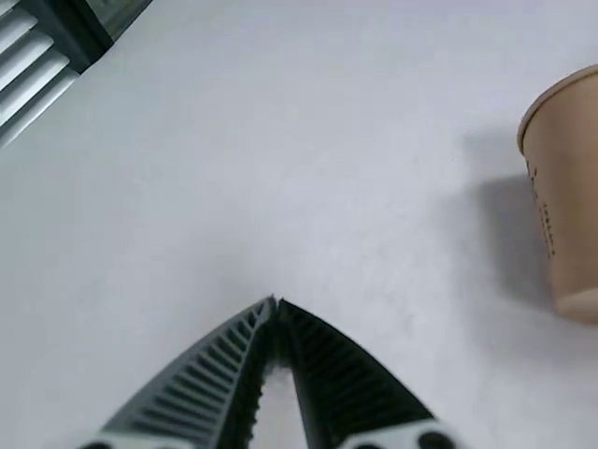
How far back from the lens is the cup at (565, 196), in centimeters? Estimated at 14.8 centimeters.
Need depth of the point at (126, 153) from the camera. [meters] The point at (126, 153) sits about 0.272 meters away.
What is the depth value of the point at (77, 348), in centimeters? About 21.0 centimeters.
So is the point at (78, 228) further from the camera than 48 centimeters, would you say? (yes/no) no
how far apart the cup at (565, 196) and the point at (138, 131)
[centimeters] That's roughly 24.0 centimeters.
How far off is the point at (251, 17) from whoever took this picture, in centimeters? 31.2 centimeters, roughly.
